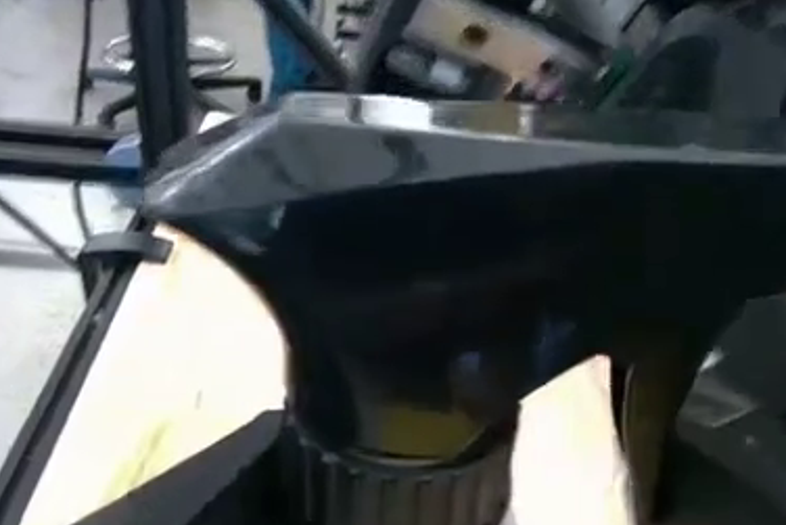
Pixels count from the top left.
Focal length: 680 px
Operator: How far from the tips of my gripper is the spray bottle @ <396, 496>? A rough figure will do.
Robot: 0.03 metres
